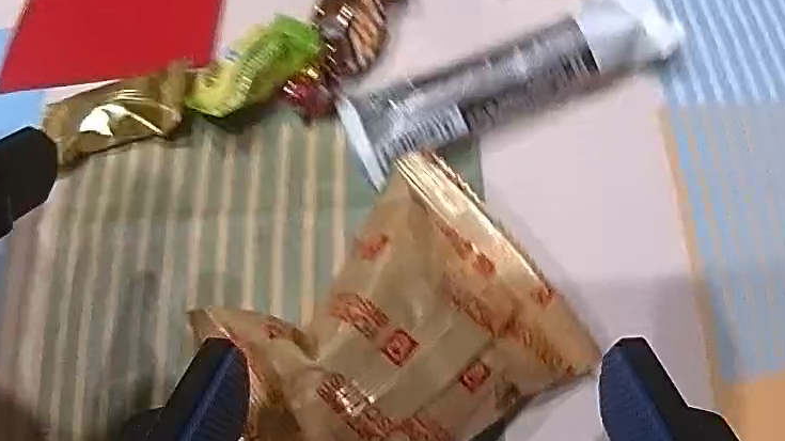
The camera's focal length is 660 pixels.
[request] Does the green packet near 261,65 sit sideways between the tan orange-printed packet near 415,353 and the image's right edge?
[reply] No.
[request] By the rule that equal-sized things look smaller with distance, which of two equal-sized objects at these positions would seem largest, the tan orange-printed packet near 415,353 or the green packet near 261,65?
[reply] The tan orange-printed packet.
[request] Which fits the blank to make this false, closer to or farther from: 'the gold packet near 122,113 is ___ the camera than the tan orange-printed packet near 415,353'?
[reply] Closer to.
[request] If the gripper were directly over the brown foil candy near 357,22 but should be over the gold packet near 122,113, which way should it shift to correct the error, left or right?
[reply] Left.
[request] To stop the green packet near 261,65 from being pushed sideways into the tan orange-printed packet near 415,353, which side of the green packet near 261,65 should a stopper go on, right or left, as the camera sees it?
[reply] Right.
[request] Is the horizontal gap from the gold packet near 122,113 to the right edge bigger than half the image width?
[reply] Yes.
